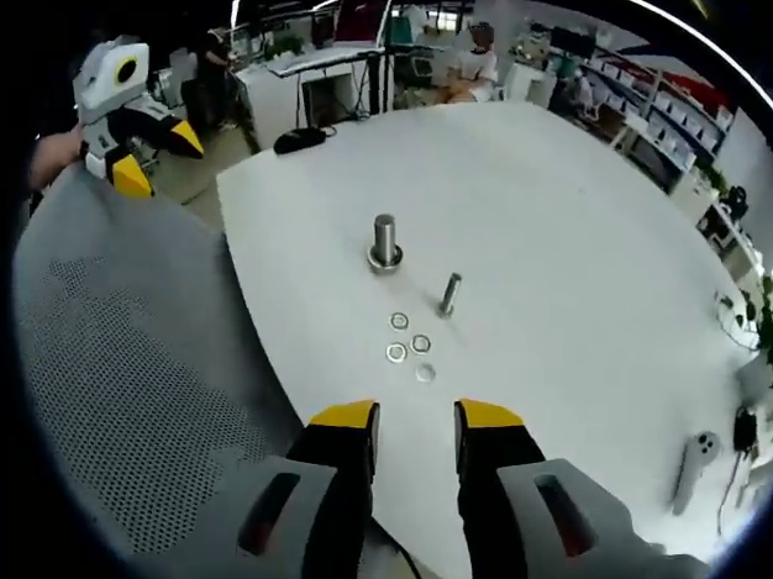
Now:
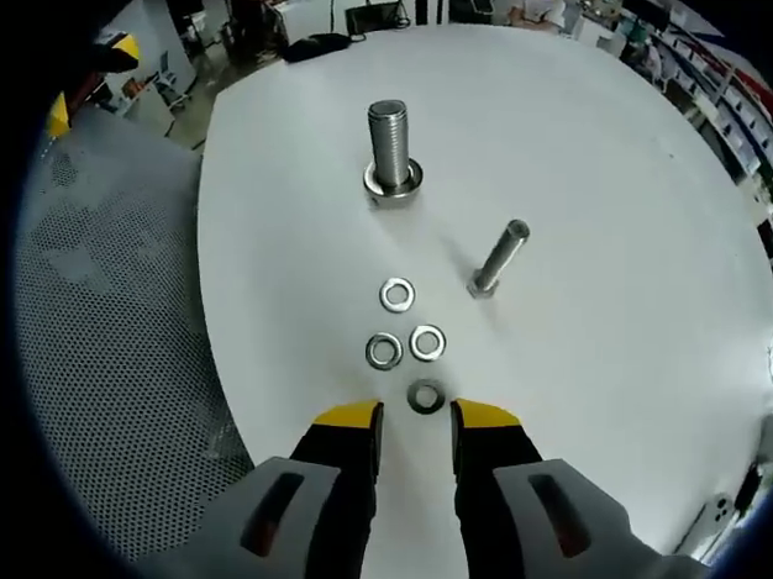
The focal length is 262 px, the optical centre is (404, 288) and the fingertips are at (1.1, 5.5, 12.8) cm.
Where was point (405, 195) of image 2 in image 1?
[394, 267]
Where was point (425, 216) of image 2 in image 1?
[406, 277]
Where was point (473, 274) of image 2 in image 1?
[438, 306]
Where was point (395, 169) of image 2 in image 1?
[388, 252]
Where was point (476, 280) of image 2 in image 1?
[440, 307]
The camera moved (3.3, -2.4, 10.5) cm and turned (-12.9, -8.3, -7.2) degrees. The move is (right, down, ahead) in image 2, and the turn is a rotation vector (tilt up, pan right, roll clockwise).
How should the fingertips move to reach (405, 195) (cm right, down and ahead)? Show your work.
Same point in image 1: (394, 267)
Lens distortion: small
Corrected for the turn = (394, 267) rotated by (12.9, 8.3, 7.2) degrees = (439, 207)
Shift in x = 439 − 405 = 34 px
Pixels from centre = 439 − 404 = 35 px
Depth = (focal length × move right − pixels from centre × move ahead) ÷ shift = (262 × 3.3 − 35 × 10.5) ÷ 34 = (864.6 − 367.5) ÷ 34 = 497.1 ÷ 34 = 14.6 cm
Right of the camera ≈ 0.1 cm
Down from the camera ≈ -5.4 cm
From the fingertips = (right, down, depth) − fingertips = (0.1, -5.4, 14.6) − (1.1, 5.5, 12.8) = (-1.0, -10.9, 1.8) cm
Between the fingers? no
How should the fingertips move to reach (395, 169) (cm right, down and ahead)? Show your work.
Same point in image 1: (388, 252)
Lens distortion: small
Corrected for the turn = (388, 252) rotated by (12.9, 8.3, 7.2) degrees = (435, 189)
Shift in x = 435 − 395 = 40 px
Pixels from centre = 435 − 404 = 31 px
Depth = (focal length × move right − pixels from centre × move ahead) ÷ shift = (262 × 3.3 − 31 × 10.5) ÷ 40 = (864.6 − 325.5) ÷ 40 = 539.1 ÷ 40 = 13.5 cm
Right of the camera ≈ -0.5 cm
Down from the camera ≈ -6.6 cm
From the fingertips = (right, down, depth) − fingertips = (-0.5, -6.6, 13.5) − (1.1, 5.5, 12.8) = (-1.6, -12.1, 0.7) cm
Between the fingers? no
